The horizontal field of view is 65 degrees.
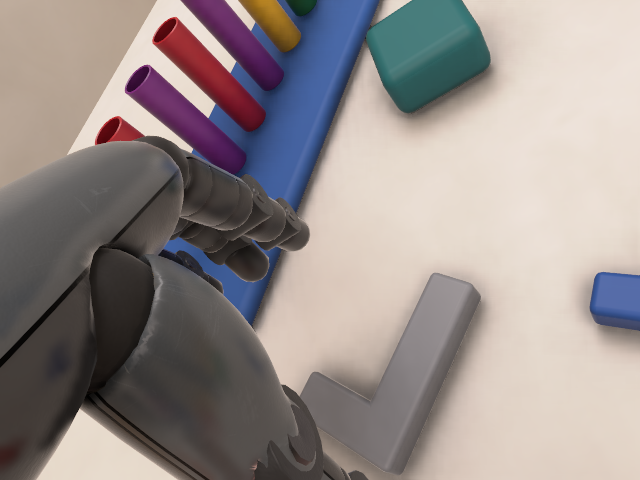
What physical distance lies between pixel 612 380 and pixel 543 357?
0.025 m

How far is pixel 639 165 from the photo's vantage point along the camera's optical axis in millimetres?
222

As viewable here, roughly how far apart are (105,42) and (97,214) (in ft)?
4.993

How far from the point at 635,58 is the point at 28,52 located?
4.528ft

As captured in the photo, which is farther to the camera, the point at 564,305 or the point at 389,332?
the point at 389,332

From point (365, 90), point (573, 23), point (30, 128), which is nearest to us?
point (573, 23)

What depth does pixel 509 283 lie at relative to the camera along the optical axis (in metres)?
0.229

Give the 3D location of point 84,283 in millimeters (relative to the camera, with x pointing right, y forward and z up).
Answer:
(-36, 76, -7)

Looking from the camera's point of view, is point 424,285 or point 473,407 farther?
point 424,285

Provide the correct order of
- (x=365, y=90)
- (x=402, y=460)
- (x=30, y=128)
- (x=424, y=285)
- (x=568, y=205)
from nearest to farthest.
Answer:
(x=402, y=460) → (x=568, y=205) → (x=424, y=285) → (x=365, y=90) → (x=30, y=128)

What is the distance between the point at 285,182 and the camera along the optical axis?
1.065 feet

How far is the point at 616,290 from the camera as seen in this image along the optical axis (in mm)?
189

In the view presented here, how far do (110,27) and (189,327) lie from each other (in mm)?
1557

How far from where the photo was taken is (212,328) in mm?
89

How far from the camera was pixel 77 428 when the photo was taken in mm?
346

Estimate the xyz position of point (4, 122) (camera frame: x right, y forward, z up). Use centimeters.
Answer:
(-76.0, 121.6, 28.3)

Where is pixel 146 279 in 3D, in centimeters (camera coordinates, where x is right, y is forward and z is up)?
(-3.0, 8.7, -0.7)

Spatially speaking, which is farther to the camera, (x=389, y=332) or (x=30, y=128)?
(x=30, y=128)

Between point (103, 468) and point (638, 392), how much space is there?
0.970 ft

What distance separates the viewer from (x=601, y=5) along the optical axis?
0.272m

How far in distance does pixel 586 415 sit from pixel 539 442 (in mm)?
20

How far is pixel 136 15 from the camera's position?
1.464 meters

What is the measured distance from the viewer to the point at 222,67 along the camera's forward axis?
336mm
